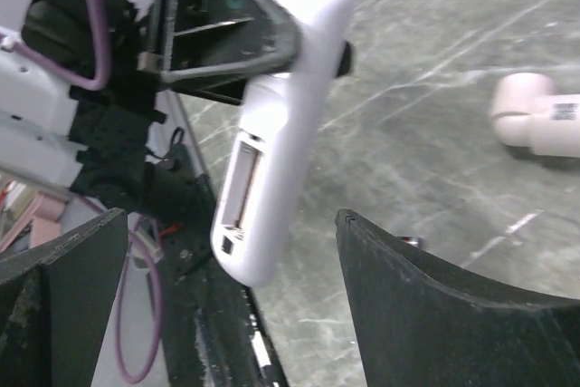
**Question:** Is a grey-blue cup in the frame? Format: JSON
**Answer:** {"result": false}

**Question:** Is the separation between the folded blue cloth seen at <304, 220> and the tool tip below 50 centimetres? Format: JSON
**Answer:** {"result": null}

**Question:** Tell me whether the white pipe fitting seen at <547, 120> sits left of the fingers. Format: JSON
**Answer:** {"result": false}

